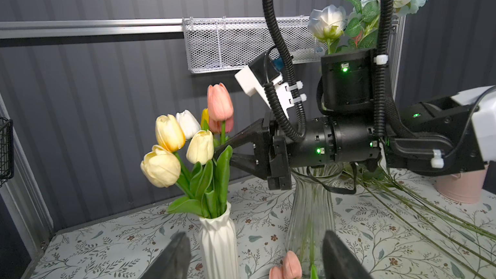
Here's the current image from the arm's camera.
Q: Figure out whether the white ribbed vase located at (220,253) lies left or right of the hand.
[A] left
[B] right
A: [A] left
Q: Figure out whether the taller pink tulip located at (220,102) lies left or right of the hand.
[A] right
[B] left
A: [B] left
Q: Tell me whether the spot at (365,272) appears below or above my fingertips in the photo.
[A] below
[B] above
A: [A] below
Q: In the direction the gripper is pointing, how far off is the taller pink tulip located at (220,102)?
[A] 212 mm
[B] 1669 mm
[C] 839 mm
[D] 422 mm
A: [A] 212 mm
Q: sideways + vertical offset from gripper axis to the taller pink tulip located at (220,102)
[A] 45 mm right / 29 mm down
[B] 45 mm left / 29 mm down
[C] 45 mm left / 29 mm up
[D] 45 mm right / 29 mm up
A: [B] 45 mm left / 29 mm down
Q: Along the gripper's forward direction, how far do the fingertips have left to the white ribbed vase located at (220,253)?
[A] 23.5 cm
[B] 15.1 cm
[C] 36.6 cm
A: [B] 15.1 cm
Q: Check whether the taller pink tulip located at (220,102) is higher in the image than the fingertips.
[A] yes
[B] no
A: [A] yes
